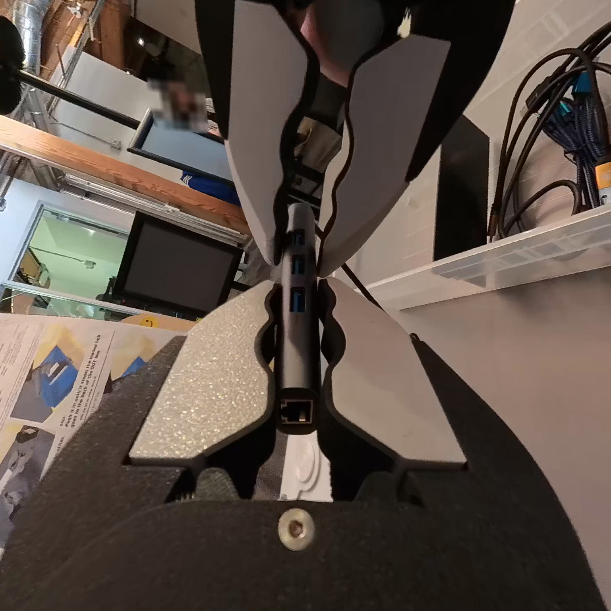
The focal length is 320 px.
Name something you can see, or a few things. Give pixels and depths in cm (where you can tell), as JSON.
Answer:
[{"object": "grey USB hub", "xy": [298, 357], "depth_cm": 9.5}, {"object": "clear plastic bin", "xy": [540, 248]}]

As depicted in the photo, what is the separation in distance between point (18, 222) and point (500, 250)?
450.2 cm

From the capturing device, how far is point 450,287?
32.3 centimetres

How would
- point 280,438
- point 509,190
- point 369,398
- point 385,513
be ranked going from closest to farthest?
point 385,513, point 369,398, point 509,190, point 280,438

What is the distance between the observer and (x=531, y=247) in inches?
8.49

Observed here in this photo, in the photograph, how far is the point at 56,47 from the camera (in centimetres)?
405.1

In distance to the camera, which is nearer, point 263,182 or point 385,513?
point 385,513

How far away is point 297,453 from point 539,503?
543 mm

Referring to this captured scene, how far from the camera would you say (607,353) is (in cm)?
23.2

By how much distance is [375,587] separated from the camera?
4.4 cm

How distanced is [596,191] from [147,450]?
33.6 centimetres

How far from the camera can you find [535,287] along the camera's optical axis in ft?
0.95

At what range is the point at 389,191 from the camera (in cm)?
11.9

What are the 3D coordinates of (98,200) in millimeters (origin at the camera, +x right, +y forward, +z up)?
(-2793, 4273, 1415)

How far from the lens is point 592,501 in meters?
0.22

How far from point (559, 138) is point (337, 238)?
293mm

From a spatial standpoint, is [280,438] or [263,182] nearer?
[263,182]

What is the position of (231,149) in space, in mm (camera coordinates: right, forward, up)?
(-28, 121, 60)
